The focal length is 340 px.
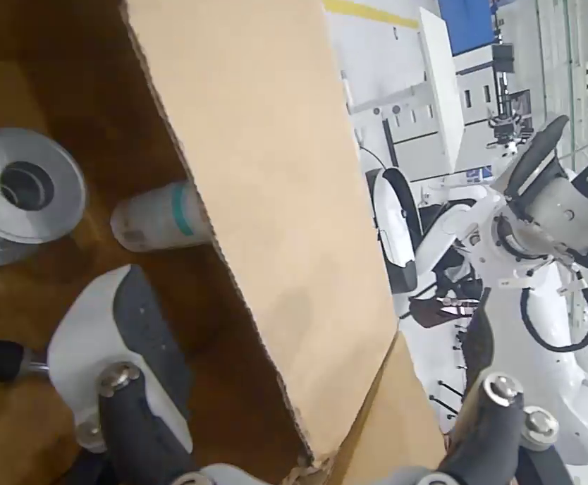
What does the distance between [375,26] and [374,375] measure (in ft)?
10.749

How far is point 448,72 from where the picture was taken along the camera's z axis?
1549mm

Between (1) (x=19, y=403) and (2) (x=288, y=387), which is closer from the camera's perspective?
(2) (x=288, y=387)

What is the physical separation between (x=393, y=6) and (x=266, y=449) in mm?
4020

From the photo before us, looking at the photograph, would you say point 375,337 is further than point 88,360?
Yes

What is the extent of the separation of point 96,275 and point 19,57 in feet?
0.418

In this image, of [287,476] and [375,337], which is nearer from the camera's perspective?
[287,476]

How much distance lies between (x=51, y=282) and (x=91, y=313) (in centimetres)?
13.5

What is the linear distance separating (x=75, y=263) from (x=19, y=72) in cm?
11.0

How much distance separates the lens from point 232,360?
233 millimetres

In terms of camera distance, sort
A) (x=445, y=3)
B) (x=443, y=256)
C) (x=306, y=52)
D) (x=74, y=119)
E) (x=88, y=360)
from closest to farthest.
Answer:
(x=88, y=360), (x=306, y=52), (x=74, y=119), (x=443, y=256), (x=445, y=3)

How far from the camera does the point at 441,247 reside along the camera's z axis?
69.13 inches

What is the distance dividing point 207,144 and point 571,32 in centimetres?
681.3

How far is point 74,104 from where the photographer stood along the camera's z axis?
0.217 m

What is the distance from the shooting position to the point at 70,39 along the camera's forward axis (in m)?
0.193

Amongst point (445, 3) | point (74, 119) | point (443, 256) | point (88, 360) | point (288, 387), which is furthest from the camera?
point (445, 3)

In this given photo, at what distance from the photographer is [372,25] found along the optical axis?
277.8 centimetres

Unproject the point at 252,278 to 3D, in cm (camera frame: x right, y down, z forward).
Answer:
(-1.5, 1.3, 12.7)

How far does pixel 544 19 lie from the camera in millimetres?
4769

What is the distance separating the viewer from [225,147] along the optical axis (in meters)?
0.122

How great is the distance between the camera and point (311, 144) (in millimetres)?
166

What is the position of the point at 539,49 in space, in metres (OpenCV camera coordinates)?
(3.690, -2.946, 4.938)

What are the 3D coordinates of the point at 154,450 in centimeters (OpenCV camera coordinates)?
(-3.0, 4.4, 6.8)
